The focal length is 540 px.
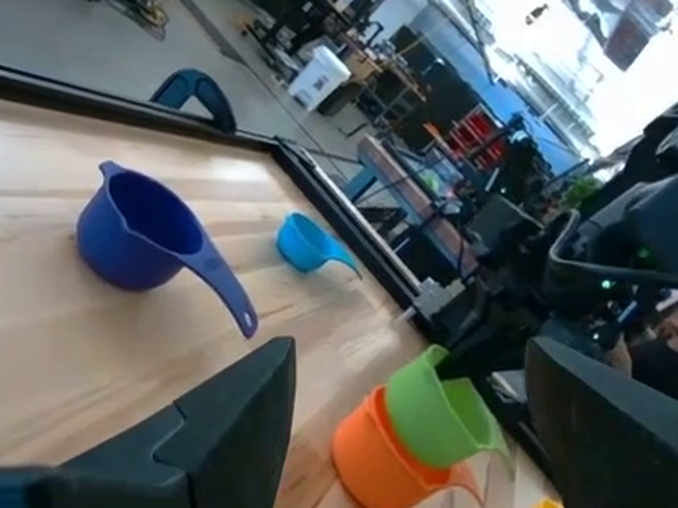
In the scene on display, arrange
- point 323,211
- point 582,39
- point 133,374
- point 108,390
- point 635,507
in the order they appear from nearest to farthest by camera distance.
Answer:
point 635,507
point 108,390
point 133,374
point 323,211
point 582,39

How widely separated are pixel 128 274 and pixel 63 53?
8.665 feet

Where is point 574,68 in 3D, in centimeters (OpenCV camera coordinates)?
(204.1, -160.5, 458.1)

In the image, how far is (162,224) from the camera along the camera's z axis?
0.395 m

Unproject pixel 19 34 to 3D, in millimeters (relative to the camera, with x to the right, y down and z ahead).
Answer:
(-1354, -933, 2371)

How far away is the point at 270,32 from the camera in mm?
5208

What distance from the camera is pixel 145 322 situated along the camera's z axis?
1.153ft

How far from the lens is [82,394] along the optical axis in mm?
278

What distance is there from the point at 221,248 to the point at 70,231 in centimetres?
15.3

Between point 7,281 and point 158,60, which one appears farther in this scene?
point 158,60

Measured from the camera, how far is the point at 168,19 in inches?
163.96

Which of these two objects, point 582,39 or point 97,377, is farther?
point 582,39

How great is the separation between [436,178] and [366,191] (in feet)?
1.036

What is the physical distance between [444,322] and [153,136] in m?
0.445

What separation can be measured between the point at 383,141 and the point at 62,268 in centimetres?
172.8

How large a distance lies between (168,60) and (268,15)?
2.027 meters

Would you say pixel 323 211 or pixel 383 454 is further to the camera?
pixel 323 211

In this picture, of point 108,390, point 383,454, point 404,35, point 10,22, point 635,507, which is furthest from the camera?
point 404,35

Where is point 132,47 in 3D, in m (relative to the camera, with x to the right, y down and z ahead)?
(-1.221, -1.225, 3.285)

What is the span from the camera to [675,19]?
152.18 inches

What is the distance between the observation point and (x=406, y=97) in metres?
4.962

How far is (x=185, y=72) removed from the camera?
2.181ft

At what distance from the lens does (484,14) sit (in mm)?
4717
